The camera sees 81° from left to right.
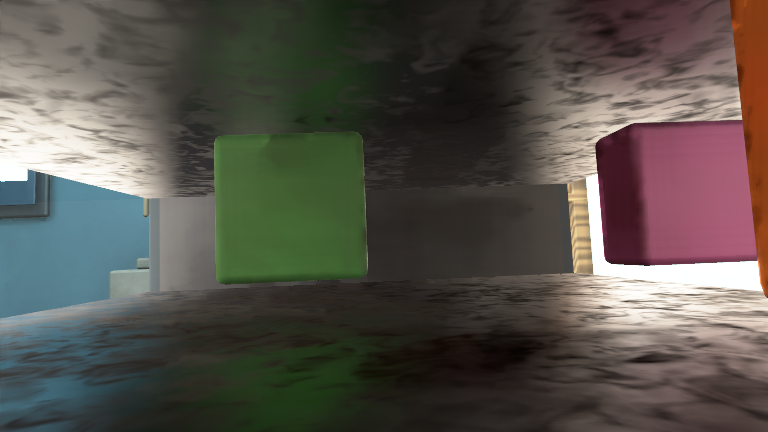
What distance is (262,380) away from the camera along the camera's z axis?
0.219 metres

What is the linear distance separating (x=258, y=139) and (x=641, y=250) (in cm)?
34.9

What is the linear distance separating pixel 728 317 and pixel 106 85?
49.1cm

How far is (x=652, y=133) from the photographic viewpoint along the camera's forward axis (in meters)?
0.401

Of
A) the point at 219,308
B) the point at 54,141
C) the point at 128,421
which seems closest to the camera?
the point at 128,421

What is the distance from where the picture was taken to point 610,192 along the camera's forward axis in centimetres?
43.8

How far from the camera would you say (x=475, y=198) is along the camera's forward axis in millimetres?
1011

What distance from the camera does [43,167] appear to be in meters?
0.583

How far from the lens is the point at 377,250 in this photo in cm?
99.2

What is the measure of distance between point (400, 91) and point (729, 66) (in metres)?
0.247

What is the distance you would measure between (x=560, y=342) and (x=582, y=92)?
219mm

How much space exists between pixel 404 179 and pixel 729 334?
57.1cm

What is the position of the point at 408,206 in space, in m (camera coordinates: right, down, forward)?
(0.055, -0.021, 1.003)

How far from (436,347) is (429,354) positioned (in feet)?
0.062

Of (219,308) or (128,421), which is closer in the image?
(128,421)

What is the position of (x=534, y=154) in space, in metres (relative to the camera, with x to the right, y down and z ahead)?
(0.212, -0.087, 0.631)

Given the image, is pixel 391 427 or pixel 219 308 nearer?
pixel 391 427

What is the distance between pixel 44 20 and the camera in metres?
0.234

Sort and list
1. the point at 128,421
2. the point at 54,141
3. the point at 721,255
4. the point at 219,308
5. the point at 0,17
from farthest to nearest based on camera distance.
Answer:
the point at 219,308 → the point at 54,141 → the point at 721,255 → the point at 0,17 → the point at 128,421

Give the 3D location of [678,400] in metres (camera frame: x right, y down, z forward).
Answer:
(0.111, 0.069, 0.168)

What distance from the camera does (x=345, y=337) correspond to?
32.2 centimetres

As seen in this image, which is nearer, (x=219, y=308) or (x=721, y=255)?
(x=721, y=255)

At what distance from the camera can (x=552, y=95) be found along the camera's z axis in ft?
1.262
